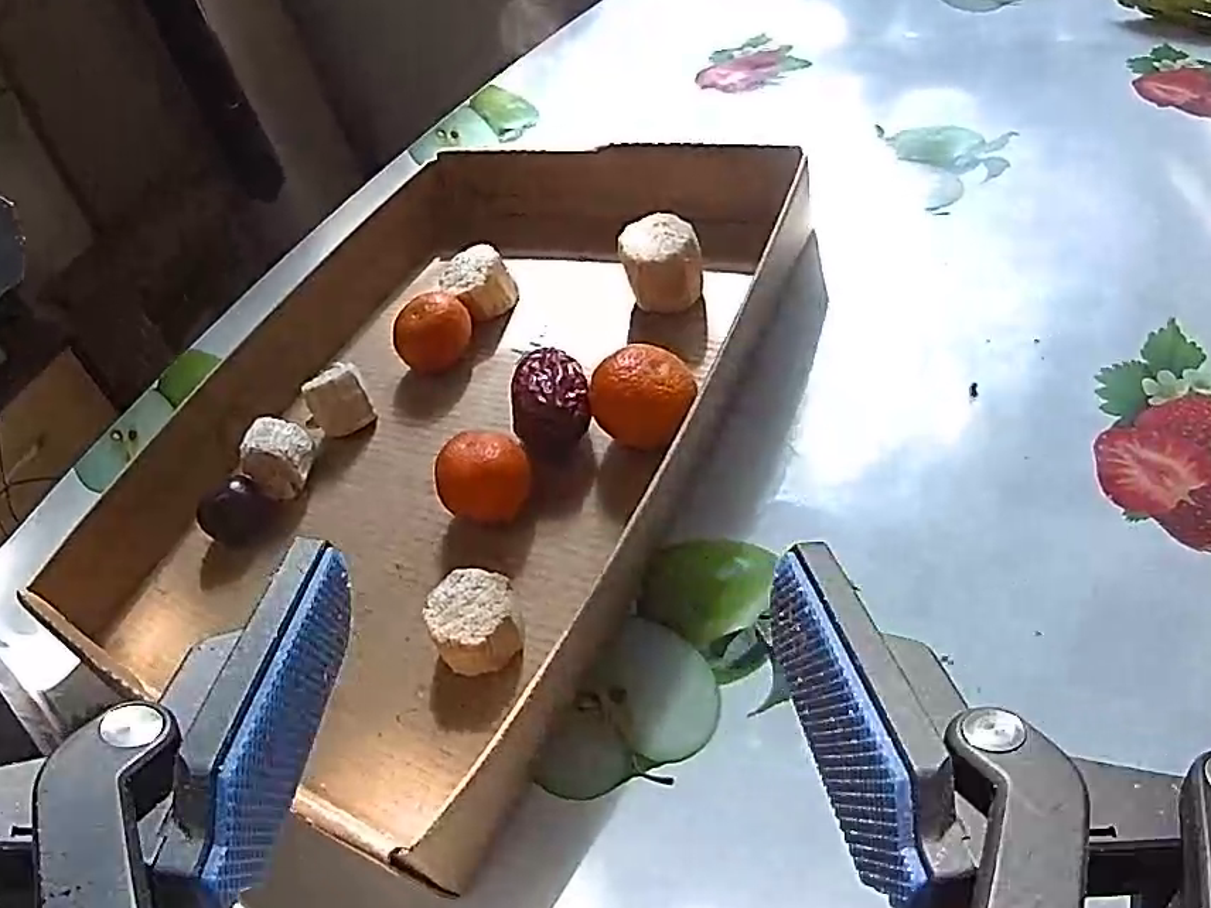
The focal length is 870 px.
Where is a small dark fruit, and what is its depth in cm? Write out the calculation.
Position in the image: (549, 396)
Edge pixels: (550, 348), (550, 454)
Size in the image = 454 - 348 = 106 px
Physical size: about 3.8 cm
Distance from the camera = focal length * physical size / size in the image = 870 * 3.8 / 106 = 31.2 cm
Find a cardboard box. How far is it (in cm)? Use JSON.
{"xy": [423, 753], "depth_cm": 22.4}
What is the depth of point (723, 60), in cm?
54.0
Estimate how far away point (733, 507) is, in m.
0.264
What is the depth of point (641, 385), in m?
0.277
